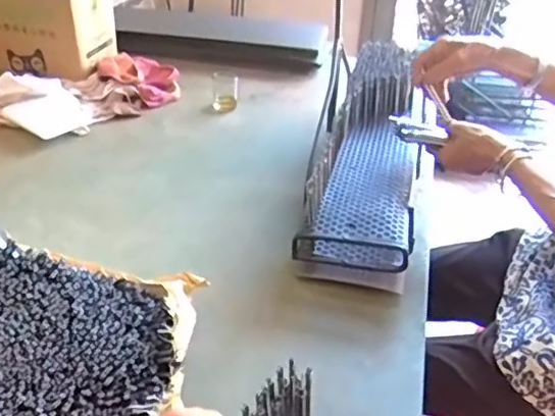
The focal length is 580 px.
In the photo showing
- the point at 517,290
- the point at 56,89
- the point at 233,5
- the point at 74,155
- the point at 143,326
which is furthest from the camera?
the point at 233,5

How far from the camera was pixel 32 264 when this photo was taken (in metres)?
0.648

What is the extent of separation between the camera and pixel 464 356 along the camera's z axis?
79.6cm

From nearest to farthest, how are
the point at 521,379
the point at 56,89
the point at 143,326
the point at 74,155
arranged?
the point at 143,326
the point at 521,379
the point at 74,155
the point at 56,89

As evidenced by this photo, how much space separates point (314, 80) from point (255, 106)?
0.747 feet

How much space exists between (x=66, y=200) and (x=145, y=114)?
361mm

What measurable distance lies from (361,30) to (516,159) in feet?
5.619

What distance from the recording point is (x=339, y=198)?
2.721ft

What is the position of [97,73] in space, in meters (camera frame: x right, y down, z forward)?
(-0.407, -0.303, 1.292)

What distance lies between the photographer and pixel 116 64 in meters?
1.313

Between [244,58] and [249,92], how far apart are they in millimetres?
100

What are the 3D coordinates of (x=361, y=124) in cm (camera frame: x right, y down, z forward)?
(14.7, -14.6, 102.5)

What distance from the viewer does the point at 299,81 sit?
1422 millimetres

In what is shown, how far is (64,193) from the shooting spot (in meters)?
0.992

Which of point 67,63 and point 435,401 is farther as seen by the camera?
point 67,63

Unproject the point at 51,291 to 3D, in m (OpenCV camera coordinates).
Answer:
(-0.245, 0.090, 0.618)

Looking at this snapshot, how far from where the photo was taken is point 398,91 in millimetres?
1085

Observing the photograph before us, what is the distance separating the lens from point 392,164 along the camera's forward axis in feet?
3.177

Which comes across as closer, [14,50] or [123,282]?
[123,282]

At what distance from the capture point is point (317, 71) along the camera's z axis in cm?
154.7

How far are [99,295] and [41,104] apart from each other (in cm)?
69.1

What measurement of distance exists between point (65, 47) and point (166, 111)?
0.873 ft
